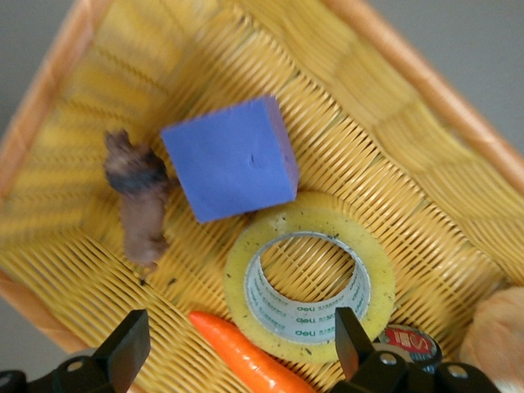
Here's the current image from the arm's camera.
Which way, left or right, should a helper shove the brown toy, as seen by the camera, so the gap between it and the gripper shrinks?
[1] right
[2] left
[1]

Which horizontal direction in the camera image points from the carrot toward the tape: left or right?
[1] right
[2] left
[1]

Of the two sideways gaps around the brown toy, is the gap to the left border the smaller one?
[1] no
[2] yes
[2]

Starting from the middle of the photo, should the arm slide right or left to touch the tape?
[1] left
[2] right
[2]

